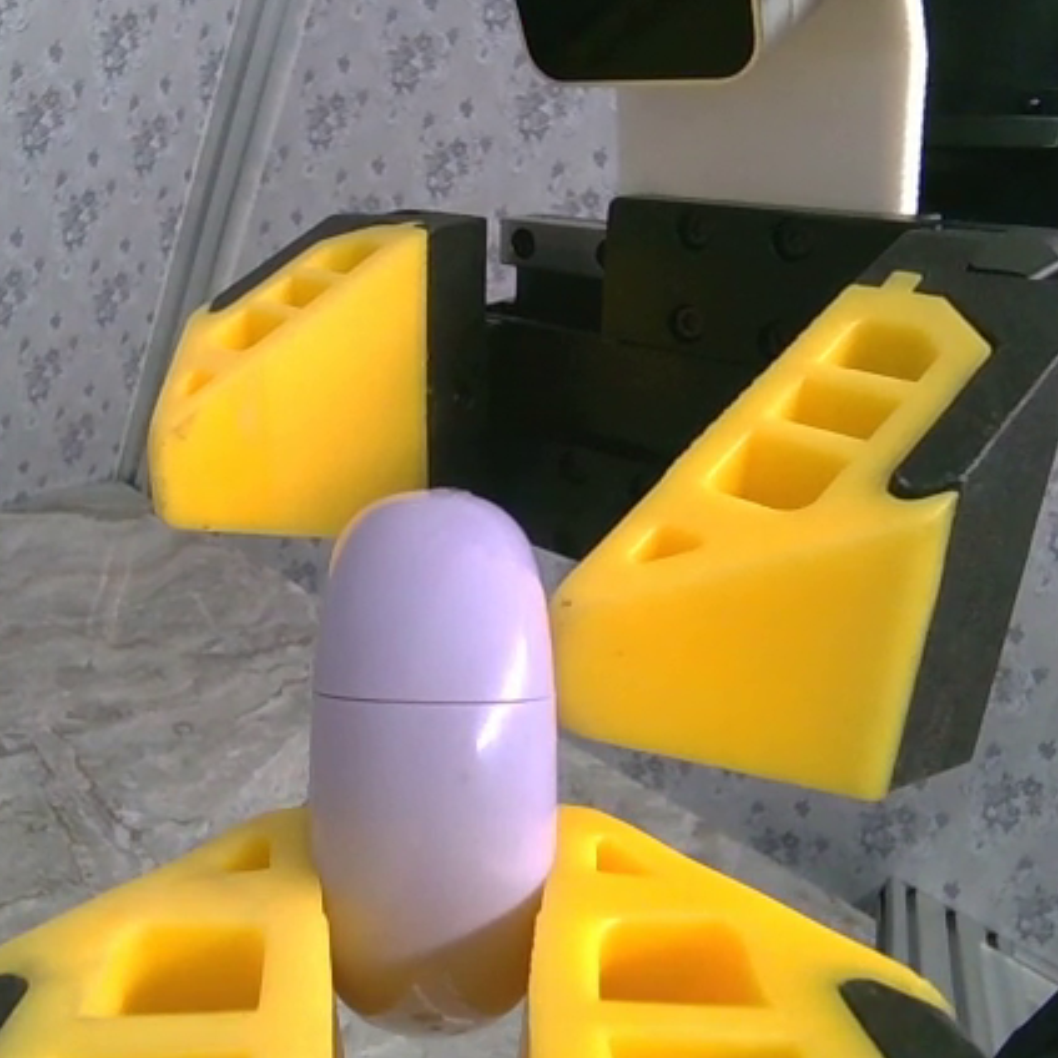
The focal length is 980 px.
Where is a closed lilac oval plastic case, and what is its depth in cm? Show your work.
Location: (432, 737)
Opposite edges: (432, 490), (432, 1026)
Size in the image = 1026 - 490 = 536 px
True size ~ 4.3 cm
Distance from the camera = focal length * true size / size in the image = 980 * 4.3 / 536 = 7.9 cm
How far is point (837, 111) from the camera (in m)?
0.148
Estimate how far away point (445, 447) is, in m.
0.183
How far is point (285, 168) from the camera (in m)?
0.841
